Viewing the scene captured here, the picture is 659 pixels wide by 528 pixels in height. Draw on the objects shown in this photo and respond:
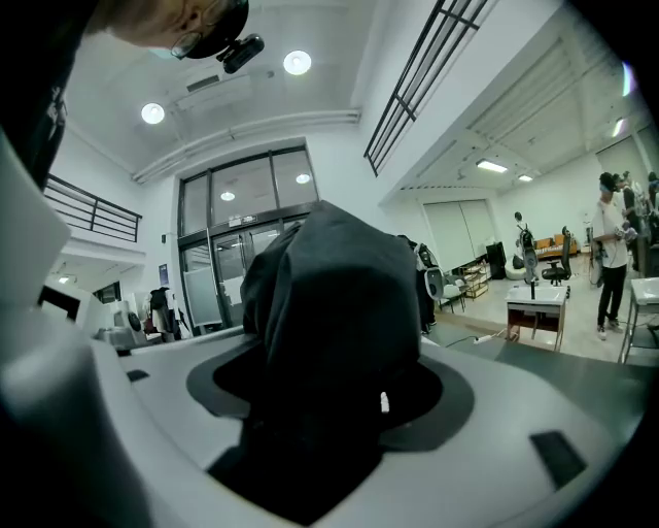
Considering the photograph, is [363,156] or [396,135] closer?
[396,135]

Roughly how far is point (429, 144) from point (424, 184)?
1.877 meters

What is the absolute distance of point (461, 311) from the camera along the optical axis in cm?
245.6

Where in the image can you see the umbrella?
(334, 309)

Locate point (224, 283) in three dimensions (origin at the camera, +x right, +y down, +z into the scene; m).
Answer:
(-2.213, 0.472, 2.993)

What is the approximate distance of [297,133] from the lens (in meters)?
3.153

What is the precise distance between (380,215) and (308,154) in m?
2.245

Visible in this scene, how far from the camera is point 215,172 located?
321.6 cm

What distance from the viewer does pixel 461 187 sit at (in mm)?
3423

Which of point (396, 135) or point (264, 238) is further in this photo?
point (264, 238)

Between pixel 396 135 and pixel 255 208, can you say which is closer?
pixel 396 135

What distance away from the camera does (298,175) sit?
3.443 metres

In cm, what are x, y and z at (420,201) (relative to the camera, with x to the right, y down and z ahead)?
(226.9, -145.3, 333.5)

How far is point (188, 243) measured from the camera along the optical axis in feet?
9.629

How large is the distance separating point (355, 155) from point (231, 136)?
300.6cm

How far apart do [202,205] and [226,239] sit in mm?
1229

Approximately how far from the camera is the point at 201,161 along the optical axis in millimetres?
2822

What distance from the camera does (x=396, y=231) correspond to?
10.419 feet
